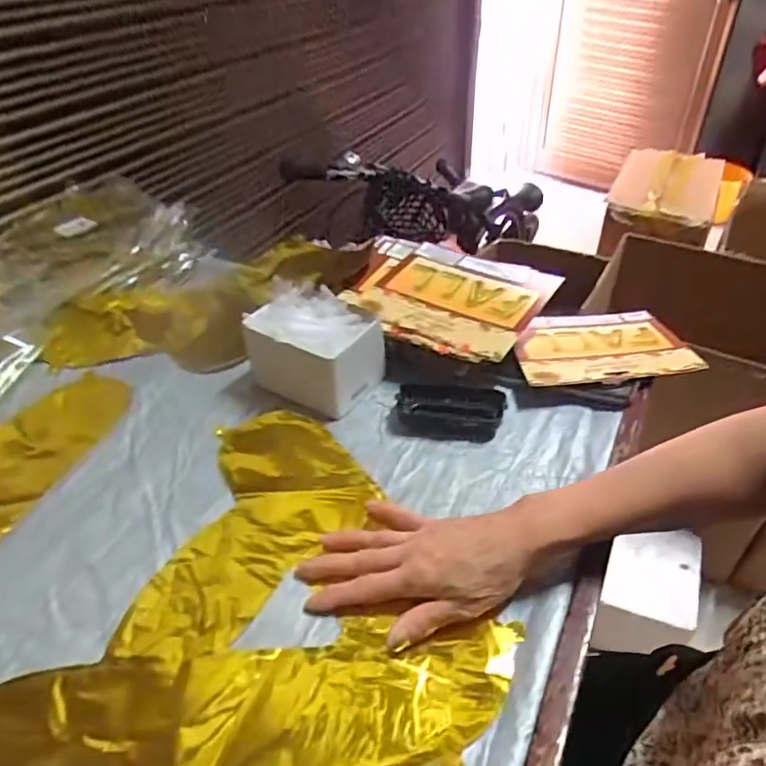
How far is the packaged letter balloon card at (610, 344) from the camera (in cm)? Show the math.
Opposite edges: (514, 354), (686, 344)
Actual size ≈ 20.0 cm
Apparent size = √((686 - 514)² + (354 - 344)²) = 172 px
Focal length ≈ 590 px
Distance from the camera = focal length · actual size / apparent size = 590 · 20.0 / 172 = 68.6 cm
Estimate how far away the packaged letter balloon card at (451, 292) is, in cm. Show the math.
Opposite edges: (341, 296), (563, 278)
Actual size ≈ 25.5 cm
Apparent size = √((563 - 341)² + (296 - 278)²) = 223 px
Distance from the camera = focal length · actual size / apparent size = 590 · 25.5 / 223 = 67.5 cm
